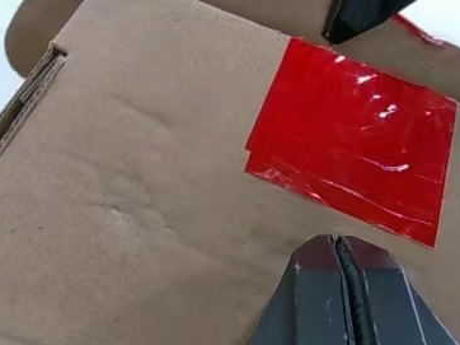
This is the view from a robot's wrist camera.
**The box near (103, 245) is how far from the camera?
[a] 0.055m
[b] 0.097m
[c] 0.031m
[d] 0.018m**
b

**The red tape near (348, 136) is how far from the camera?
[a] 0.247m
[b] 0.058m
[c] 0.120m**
c

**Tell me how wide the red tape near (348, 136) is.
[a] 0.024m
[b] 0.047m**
b

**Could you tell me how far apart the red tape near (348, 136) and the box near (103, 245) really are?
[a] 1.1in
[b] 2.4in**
b

